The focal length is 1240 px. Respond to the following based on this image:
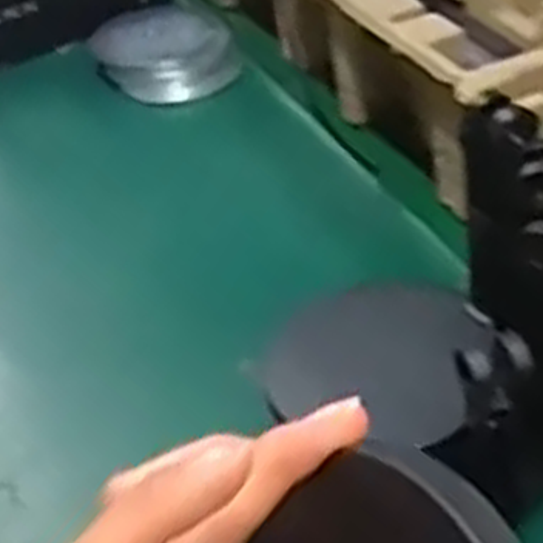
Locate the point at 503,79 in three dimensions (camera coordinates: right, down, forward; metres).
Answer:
(0.121, -0.101, 0.661)

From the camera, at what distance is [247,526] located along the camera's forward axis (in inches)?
10.76

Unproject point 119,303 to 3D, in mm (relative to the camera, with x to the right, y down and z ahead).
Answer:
(-91, 19, 732)

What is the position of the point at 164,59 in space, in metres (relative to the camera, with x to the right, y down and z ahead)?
(-0.080, -0.158, 0.910)

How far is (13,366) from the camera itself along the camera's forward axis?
0.704m

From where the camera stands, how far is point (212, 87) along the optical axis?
0.888 m

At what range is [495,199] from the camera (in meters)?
0.487

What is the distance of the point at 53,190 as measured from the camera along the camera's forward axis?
82.0 cm

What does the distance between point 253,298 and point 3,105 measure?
298 mm

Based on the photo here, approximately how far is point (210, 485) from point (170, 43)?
70.7cm

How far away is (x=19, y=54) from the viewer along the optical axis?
37.43 inches

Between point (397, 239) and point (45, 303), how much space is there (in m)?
0.213

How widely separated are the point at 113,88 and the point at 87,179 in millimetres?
103

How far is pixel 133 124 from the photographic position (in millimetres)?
861

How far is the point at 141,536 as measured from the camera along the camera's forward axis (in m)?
0.240

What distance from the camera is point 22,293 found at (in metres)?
0.739
